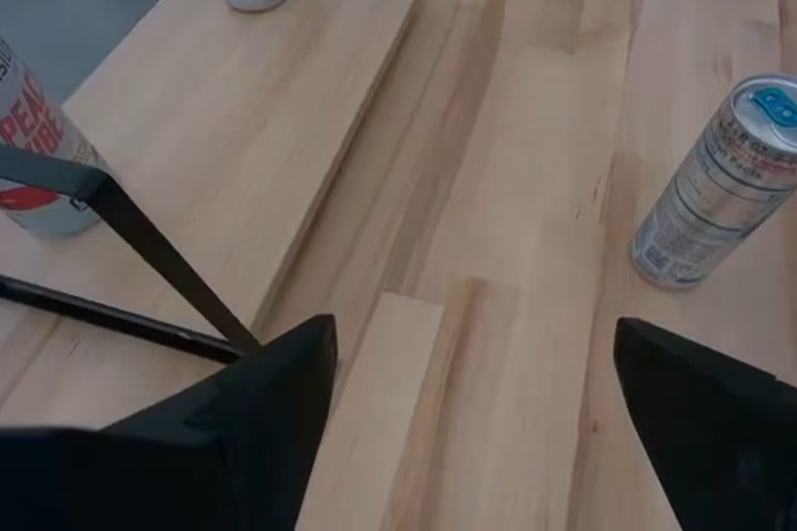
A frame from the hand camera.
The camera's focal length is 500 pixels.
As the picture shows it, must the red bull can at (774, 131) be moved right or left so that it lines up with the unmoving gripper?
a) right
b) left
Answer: b
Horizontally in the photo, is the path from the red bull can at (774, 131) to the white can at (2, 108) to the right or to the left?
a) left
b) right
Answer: a
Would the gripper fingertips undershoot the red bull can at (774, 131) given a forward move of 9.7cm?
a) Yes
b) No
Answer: a
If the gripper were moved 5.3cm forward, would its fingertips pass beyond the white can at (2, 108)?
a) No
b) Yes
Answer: a
